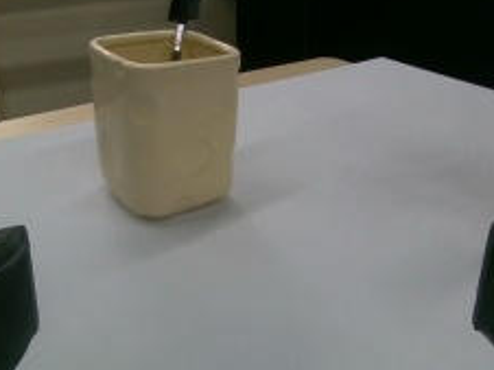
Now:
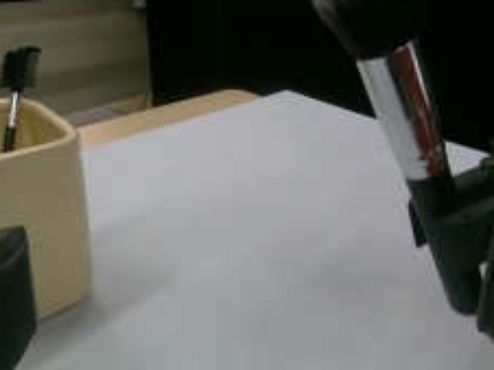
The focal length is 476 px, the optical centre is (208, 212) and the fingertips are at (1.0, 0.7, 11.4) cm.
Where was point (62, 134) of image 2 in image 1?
[225, 53]
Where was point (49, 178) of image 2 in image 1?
[217, 84]
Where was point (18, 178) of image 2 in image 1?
[198, 80]
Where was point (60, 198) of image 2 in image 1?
[222, 102]
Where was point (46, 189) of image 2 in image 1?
[214, 93]
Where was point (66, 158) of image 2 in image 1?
[229, 71]
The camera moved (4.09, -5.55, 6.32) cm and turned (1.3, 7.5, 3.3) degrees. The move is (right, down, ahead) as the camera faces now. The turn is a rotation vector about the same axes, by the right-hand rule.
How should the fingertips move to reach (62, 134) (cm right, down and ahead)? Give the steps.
Match in image 1: (225, 53)
Lens distortion: small
With the camera's turn undone = (225, 53) rotated by (-1.3, -7.5, -3.3) degrees = (154, 65)
Parallax in x = 154 - 62 = 92 px
Pixels from centre = 154 - 208 = -54 px
Depth = (focal length * move right - pixels from centre * move ahead) / parallax = (476 * 4.09 - (-54) * 6.32) / 92 = (1946.84 - (-341.28)) / 92 = 2288.12 / 92 = 24.9 cm
Right of the camera = (x - centre x) * depth / focal length = (62 - 208) * 24.9 / 476 = -7.6 cm
Down from the camera = (y - centre y) * depth / focal length = (134 - 212) * 24.9 / 476 = -4.1 cm
From the fingertips = (right, down, depth) - fingertips = (-7.6, -4.1, 24.9) - (1.0, 0.7, 11.4) = (-8.6, -4.8, 13.5) cm
Between the fingers? no
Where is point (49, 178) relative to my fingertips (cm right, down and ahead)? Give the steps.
Match in image 1: (217, 84)
Lens distortion: small
With the camera's turn undone = (217, 84) rotated by (-1.3, -7.5, -3.3) degrees = (148, 96)
Parallax in x = 148 - 49 = 99 px
Pixels from centre = 148 - 208 = -60 px
Depth = (focal length * move right - pixels from centre * move ahead) / parallax = (476 * 4.09 - (-60) * 6.32) / 99 = (1946.84 - (-379.2)) / 99 = 2326.04 / 99 = 23.5 cm
Right of the camera = (x - centre x) * depth / focal length = (49 - 208) * 23.5 / 476 = -7.8 cm
Down from the camera = (y - centre y) * depth / focal length = (178 - 212) * 23.5 / 476 = -1.7 cm
From the fingertips = (right, down, depth) - fingertips = (-7.8, -1.7, 23.5) - (1.0, 0.7, 11.4) = (-8.8, -2.4, 12.1) cm
Between the fingers? no
